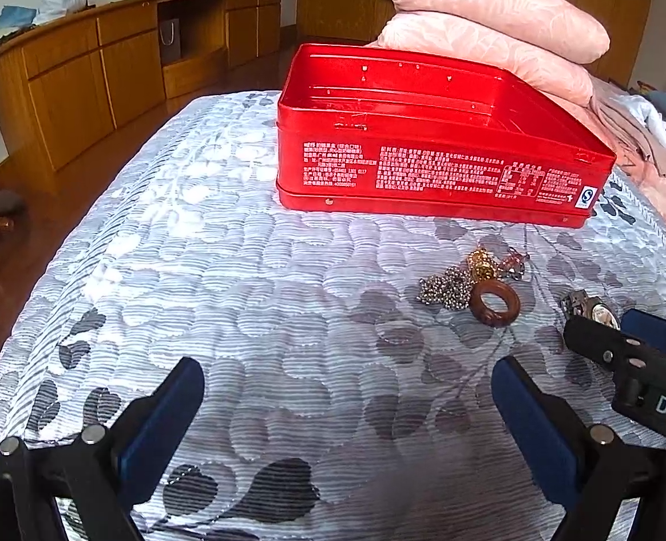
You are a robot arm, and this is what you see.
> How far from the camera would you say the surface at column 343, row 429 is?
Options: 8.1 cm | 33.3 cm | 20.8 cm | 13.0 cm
13.0 cm
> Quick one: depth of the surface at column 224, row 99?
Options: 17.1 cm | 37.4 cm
37.4 cm
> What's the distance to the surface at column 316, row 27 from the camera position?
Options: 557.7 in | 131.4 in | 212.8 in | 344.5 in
131.4 in
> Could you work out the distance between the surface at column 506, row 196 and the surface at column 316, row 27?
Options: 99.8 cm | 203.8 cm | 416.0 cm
416.0 cm
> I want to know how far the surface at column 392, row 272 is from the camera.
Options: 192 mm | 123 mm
192 mm
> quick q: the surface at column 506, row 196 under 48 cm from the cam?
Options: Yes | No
Yes
